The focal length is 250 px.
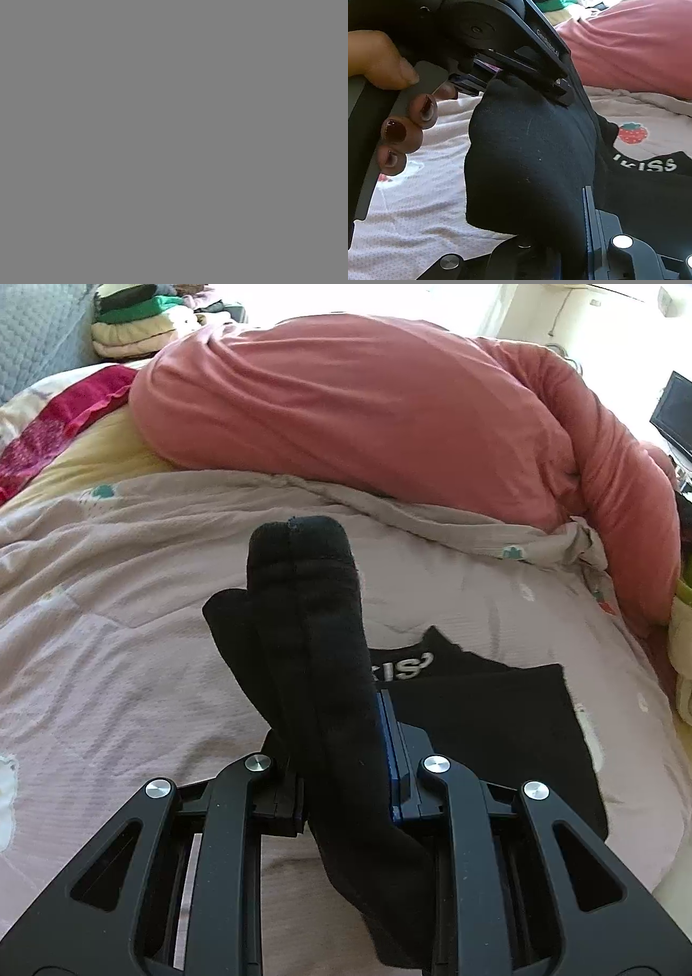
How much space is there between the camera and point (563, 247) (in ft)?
0.263

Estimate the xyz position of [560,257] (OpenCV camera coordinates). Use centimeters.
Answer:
(1.3, 4.2, 7.9)

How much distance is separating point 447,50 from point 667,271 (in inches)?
5.09

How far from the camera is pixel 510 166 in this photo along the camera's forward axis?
0.082 meters

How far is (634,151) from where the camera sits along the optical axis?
34.5cm

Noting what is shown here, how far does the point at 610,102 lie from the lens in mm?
471

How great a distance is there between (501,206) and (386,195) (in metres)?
0.313

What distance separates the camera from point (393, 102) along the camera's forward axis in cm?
10.4

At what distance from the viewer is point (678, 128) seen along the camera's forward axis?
37.2 cm

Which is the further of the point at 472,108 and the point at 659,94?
the point at 472,108

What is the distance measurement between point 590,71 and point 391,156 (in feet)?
1.748

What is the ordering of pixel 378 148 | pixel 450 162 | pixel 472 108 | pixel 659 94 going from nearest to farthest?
pixel 378 148 < pixel 450 162 < pixel 659 94 < pixel 472 108

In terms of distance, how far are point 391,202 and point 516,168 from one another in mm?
297

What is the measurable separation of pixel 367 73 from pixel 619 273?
0.125 meters

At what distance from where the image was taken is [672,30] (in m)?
0.389

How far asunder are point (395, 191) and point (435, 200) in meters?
0.088

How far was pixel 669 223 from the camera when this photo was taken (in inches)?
7.94

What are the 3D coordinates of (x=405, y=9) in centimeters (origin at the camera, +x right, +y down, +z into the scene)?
(-5.0, -5.1, 8.1)

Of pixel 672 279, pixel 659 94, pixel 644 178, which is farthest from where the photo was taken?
pixel 659 94

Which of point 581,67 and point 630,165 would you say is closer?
point 630,165

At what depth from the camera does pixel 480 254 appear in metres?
0.223

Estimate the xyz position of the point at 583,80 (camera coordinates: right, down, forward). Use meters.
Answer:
(0.157, -0.149, 0.584)

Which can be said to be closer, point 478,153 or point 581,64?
point 478,153
